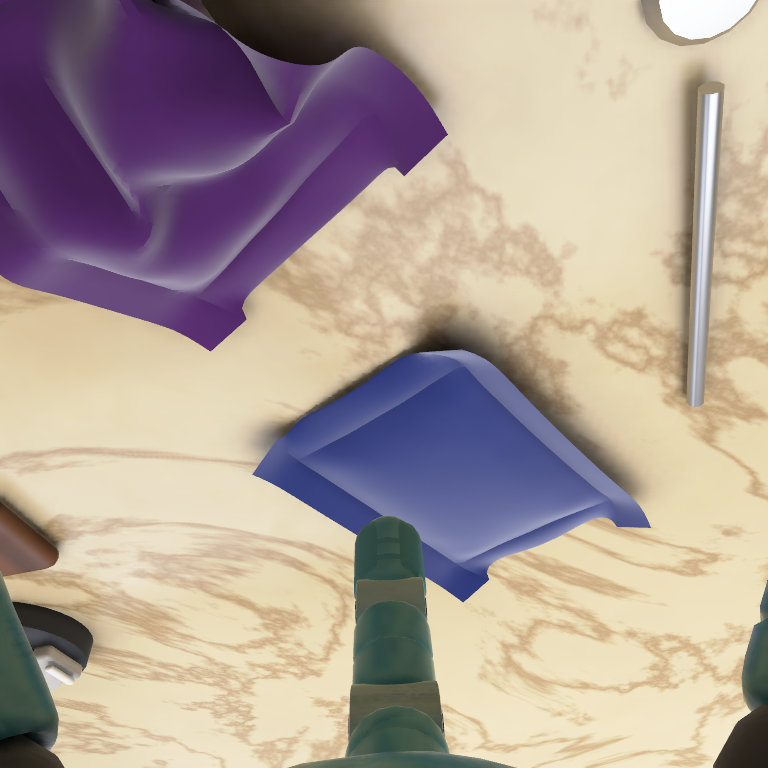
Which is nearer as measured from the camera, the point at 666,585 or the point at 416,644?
the point at 416,644

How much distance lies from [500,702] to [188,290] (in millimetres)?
509

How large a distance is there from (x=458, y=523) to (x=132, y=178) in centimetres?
25.7

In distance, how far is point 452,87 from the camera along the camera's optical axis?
9.09 inches

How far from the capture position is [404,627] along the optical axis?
15.3 cm

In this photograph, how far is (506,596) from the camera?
484 millimetres

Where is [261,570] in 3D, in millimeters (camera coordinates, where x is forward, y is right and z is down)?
(454, -80, 121)

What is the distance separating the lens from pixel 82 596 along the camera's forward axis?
0.475m

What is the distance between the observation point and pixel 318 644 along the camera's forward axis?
1.753ft

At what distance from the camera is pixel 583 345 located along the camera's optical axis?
31.5 cm

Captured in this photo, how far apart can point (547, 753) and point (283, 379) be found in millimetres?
601

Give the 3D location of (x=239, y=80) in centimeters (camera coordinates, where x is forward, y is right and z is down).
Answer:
(18.9, -3.9, -8.2)

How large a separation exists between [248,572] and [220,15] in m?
0.340

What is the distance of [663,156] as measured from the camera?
250mm

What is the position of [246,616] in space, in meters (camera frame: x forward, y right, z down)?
(0.500, -0.098, 0.166)

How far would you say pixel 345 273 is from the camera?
0.934ft

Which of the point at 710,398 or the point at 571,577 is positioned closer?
the point at 710,398

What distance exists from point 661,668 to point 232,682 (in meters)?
0.356

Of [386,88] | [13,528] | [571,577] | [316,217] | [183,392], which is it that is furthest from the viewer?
[571,577]

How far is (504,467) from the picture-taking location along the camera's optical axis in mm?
353

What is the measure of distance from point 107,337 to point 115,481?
0.356ft

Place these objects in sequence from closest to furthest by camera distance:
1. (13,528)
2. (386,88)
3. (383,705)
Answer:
(383,705) < (386,88) < (13,528)

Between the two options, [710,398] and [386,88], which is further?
[710,398]
